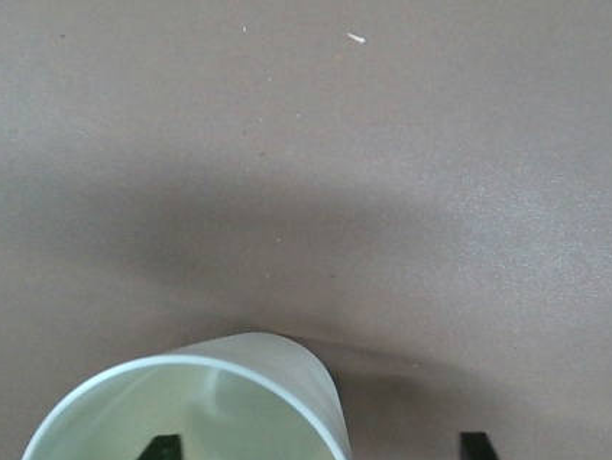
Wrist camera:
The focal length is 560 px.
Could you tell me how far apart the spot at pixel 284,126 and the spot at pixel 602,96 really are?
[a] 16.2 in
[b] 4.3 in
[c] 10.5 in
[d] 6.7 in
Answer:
[b] 4.3 in
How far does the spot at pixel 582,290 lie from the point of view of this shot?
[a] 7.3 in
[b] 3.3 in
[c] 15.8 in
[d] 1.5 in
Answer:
[a] 7.3 in
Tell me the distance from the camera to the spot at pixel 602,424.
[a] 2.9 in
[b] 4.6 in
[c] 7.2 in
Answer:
[c] 7.2 in
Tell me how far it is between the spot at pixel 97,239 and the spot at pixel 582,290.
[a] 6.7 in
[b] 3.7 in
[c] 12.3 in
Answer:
[a] 6.7 in
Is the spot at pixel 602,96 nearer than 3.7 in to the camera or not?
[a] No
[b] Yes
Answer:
[a] No
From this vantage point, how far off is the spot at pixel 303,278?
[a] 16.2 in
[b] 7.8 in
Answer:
[b] 7.8 in
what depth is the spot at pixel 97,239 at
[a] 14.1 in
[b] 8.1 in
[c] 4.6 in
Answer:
[b] 8.1 in
